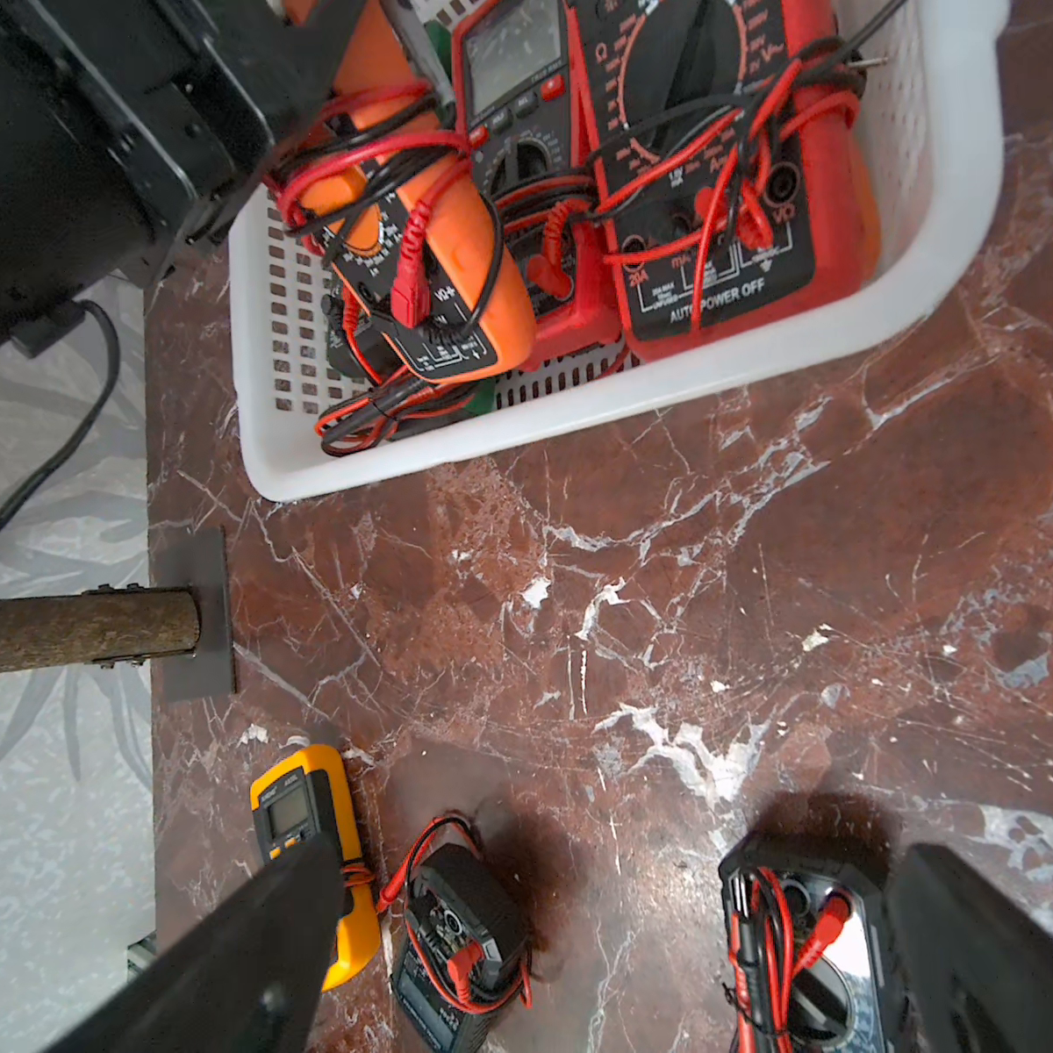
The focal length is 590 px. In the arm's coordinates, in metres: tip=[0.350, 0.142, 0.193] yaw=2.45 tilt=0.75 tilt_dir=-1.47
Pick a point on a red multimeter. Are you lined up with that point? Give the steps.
Red multimeter: at (849, 218)
Where the gripper would land if lowered vertically: (858, 674)
Gap right in the picture ≈ 0.014 m
Gap up in the picture ≈ 0.144 m
Picture right, in the arm's axes = (cos(yaw), sin(yaw)) = (cos(2.45), sin(2.45)) = (-0.770, 0.638)
Picture up, in the arm's axes = (-sin(yaw), cos(yaw)) = (-0.638, -0.770)
Move = gap right × picture right + gap up × picture up = 0.014 × (-0.770, 0.638) + 0.144 × (-0.638, -0.770) = (-0.103, -0.102) m
New position = tip + move = (0.350, 0.142) + (-0.103, -0.102) = (0.247, 0.040) m
Distance to move = √((-0.103)² + (-0.102)²) = 0.145 m
Lined up (within 0.02 m)? 0.145 ≥ 0.02, so no
